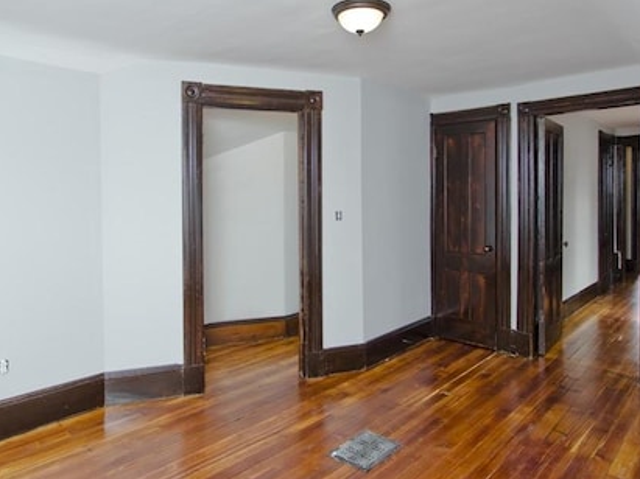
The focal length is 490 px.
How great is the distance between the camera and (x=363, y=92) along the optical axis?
4.04 metres

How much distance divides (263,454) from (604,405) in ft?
7.56

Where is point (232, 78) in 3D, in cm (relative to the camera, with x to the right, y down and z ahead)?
(-64, -117, 355)

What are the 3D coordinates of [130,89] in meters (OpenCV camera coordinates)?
(-1.31, -1.03, 3.31)

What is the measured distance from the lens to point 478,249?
471cm

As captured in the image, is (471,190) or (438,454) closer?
(438,454)

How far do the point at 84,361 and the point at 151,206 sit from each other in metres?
1.14

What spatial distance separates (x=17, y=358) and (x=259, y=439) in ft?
5.14

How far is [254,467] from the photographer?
2.59 metres

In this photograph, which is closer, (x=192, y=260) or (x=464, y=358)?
(x=192, y=260)

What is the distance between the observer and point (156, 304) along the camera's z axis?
3.46 m

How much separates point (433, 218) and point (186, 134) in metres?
2.63

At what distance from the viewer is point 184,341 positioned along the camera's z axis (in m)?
3.52

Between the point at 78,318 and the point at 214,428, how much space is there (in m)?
1.17

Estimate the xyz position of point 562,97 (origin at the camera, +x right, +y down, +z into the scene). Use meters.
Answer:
(1.99, -1.18, 4.16)

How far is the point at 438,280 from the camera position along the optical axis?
4.99 meters

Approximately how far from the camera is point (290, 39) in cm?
301

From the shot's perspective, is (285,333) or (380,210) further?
(285,333)

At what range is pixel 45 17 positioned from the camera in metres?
2.56

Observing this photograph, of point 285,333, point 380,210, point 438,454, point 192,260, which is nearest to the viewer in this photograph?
point 438,454

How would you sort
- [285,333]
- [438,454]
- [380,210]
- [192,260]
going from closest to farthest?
[438,454] < [192,260] < [380,210] < [285,333]

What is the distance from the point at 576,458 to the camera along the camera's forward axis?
2.72 meters

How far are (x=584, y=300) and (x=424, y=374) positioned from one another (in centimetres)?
351
